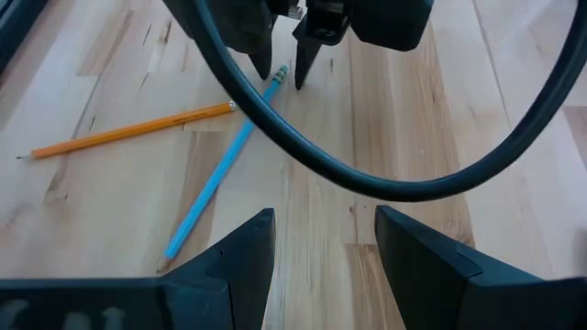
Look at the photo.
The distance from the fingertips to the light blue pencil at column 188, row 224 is 12.6 centimetres.
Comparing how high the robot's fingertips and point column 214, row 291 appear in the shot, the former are higher.
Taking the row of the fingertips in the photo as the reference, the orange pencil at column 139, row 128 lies above it.
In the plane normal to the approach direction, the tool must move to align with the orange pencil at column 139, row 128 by 13.6 centimetres to the left and 0.5 centimetres up.
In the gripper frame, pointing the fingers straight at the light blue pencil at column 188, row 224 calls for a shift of 8.4 centimetres to the left and 4.9 centimetres down.
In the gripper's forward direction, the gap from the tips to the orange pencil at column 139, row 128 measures 13.6 centimetres.
